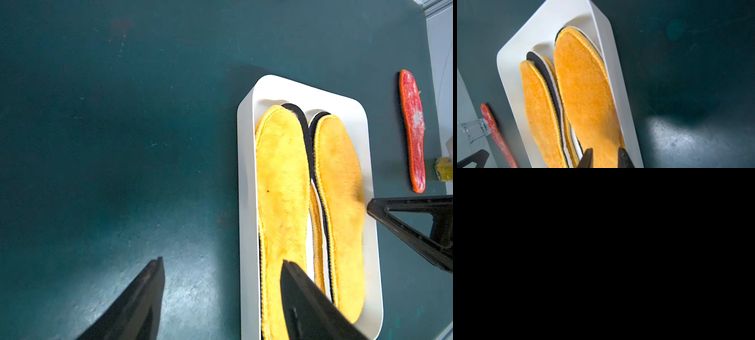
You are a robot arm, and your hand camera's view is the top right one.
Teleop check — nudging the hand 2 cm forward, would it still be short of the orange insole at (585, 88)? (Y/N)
Y
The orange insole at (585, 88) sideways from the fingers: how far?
Roughly 0.019 m left.
